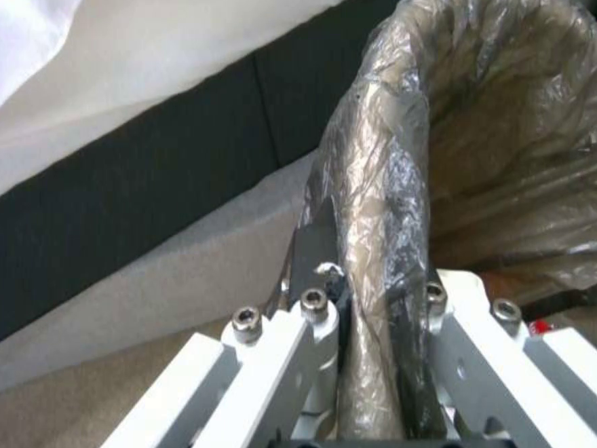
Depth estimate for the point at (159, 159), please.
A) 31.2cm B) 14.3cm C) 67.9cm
A
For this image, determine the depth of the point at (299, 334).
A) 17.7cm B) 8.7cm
B
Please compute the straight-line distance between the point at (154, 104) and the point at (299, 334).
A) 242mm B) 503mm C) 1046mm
A
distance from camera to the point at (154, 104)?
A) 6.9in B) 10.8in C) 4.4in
B
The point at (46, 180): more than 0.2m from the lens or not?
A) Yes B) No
A
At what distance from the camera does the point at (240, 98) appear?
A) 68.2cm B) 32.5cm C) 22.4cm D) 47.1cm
B
